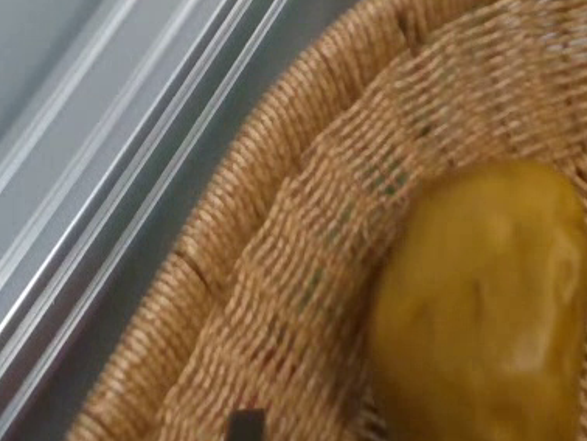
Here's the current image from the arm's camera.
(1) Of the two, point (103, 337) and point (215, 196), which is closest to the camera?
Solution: point (215, 196)
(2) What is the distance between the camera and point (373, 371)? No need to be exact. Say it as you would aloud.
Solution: twenty-six centimetres
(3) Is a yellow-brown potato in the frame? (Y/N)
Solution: Y
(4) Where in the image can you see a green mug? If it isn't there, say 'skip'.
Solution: skip
